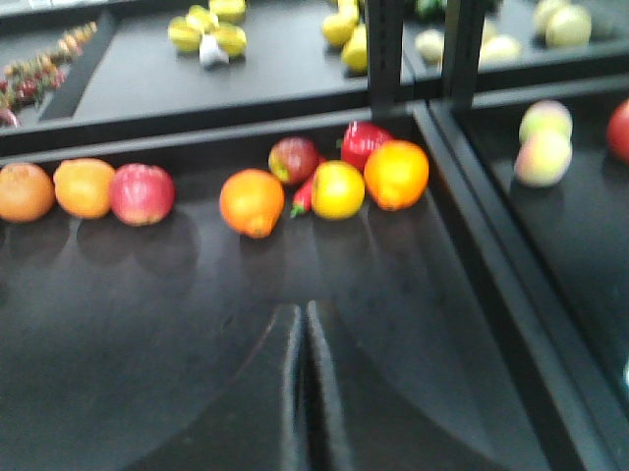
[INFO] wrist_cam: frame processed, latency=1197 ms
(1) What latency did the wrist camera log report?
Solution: The log reported a latency of 1197 ms.
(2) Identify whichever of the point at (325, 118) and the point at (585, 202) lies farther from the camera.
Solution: the point at (325, 118)
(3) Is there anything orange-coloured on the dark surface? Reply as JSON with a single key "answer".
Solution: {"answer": "yes"}
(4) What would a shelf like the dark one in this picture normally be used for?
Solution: It is normally used for storing or displaying goods.
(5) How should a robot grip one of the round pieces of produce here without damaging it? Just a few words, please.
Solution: Gently, around its widest part
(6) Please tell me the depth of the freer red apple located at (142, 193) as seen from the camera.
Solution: 71.0 centimetres
